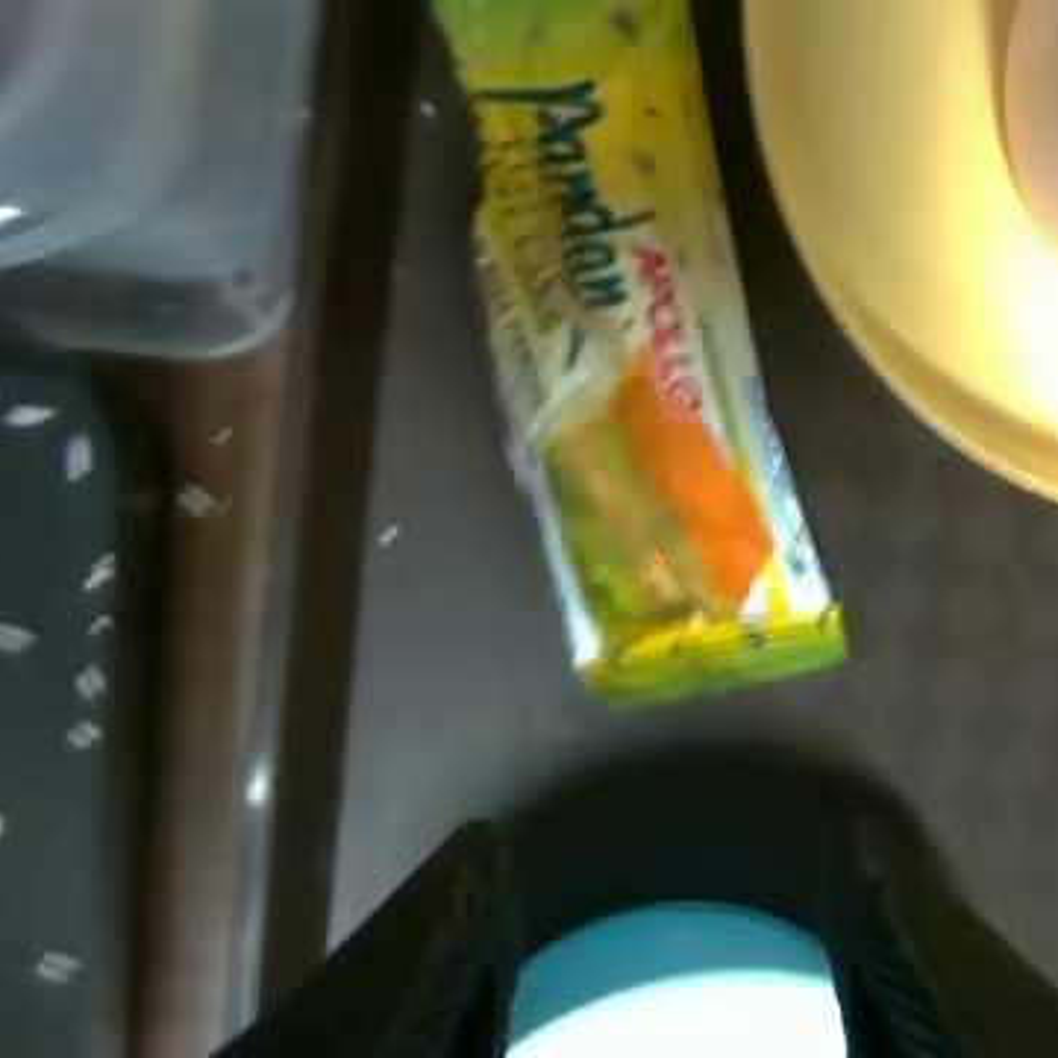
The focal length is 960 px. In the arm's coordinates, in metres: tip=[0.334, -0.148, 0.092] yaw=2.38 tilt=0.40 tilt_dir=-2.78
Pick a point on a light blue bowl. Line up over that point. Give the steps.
Light blue bowl: pixel (671, 994)
Spot straight below the gripper: (577, 672)
Offset right in the image ≈ 0.012 m
Offset up in the image ≈ -0.048 m
Image right, in the arm's axes = (cos(yaw), sin(yaw)) = (cos(2.38), sin(2.38)) = (-0.724, 0.690)
Image up, in the arm's axes = (-sin(yaw), cos(yaw)) = (-0.690, -0.724)
Move = offset right × image right + offset up × image up = 0.012 × (-0.724, 0.690) + (-0.048) × (-0.690, -0.724) = (0.024, 0.043) m
Goal = tip + move = (0.334, -0.148) + (0.024, 0.043) = (0.358, -0.105) m
Distance to move = √(0.024² + 0.043²) = 0.049 m
Lined up before the move (within 0.02 m)? 0.049 ≥ 0.02, so no
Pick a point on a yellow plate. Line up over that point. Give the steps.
Yellow plate: pixel (950, 383)
Spot straight below the gripper: (577, 672)
Offset right in the image ≈ 0.075 m
Offset up in the image ≈ 0.053 m
Image right, in the arm's axes = (cos(yaw), sin(yaw)) = (cos(2.38), sin(2.38)) = (-0.724, 0.690)
Image up, in the arm's axes = (-sin(yaw), cos(yaw)) = (-0.690, -0.724)
Move = offset right × image right + offset up × image up = 0.075 × (-0.724, 0.690) + 0.053 × (-0.690, -0.724) = (-0.091, 0.013) m
Goal = tip + move = (0.334, -0.148) + (-0.091, 0.013) = (0.243, -0.135) m
Distance to move = √((-0.091)² + 0.013²) = 0.092 m
Lined up before the move (within 0.02 m)? 0.092 ≥ 0.02, so no
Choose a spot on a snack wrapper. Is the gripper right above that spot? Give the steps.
Snack wrapper: pixel (642, 383)
Spot straight below the gripper: (577, 672)
Offset right in the image ≈ 0.013 m
Offset up in the image ≈ 0.052 m
Image right, in the arm's axes = (cos(yaw), sin(yaw)) = (cos(2.38), sin(2.38)) = (-0.724, 0.690)
Image up, in the arm's axes = (-sin(yaw), cos(yaw)) = (-0.690, -0.724)
Move = offset right × image right + offset up × image up = 0.013 × (-0.724, 0.690) + 0.052 × (-0.690, -0.724) = (-0.045, -0.029) m
Goal = tip + move = (0.334, -0.148) + (-0.045, -0.029) = (0.289, -0.177) m
Distance to move = √((-0.045)² + (-0.029)²) = 0.054 m
Lined up (within 0.02 m)? 0.054 ≥ 0.02, so no
